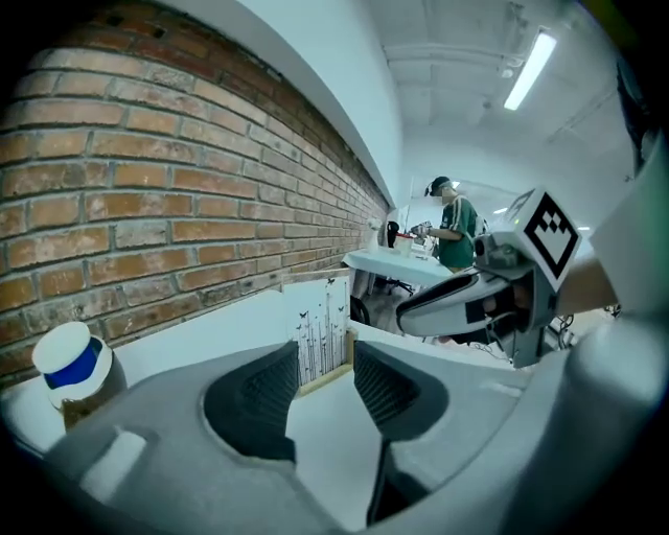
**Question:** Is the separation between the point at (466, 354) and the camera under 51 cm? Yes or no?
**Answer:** yes

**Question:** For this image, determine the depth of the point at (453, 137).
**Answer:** ~190.5 cm

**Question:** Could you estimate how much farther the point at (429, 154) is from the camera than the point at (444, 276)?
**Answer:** ~126.7 cm

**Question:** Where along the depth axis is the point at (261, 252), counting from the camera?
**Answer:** ~49.4 cm

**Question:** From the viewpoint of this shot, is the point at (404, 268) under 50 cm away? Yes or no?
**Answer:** no

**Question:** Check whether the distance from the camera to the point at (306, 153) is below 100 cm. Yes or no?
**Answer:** yes

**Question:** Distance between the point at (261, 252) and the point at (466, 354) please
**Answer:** ~60.0 cm

